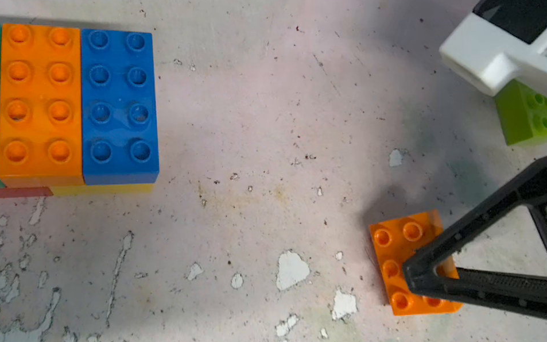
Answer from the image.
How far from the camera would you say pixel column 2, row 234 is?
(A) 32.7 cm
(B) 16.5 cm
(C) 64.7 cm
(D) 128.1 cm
B
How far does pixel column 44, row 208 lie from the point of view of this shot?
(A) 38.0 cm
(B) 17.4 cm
B
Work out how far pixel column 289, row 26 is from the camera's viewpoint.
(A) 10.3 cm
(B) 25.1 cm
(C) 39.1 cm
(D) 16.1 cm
B
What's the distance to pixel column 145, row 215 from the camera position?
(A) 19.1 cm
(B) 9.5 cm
A
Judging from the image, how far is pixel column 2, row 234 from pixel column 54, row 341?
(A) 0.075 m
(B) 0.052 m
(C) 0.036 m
B
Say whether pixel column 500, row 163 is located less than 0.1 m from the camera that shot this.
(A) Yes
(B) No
B
